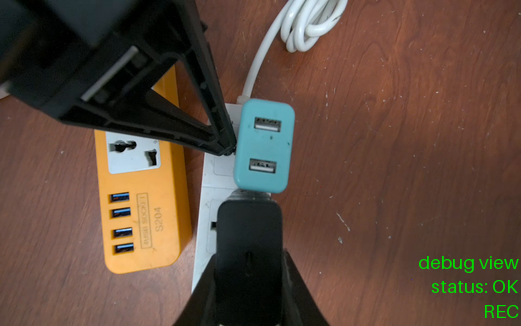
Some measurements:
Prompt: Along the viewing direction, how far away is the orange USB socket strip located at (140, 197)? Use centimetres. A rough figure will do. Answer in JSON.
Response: {"value_cm": 12}

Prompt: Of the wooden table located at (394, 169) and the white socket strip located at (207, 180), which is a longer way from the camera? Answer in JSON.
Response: {"value": "wooden table"}

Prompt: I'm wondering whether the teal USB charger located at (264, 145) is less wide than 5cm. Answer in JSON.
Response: {"value": true}

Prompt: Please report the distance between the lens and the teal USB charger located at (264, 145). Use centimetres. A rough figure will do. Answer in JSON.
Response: {"value_cm": 8}

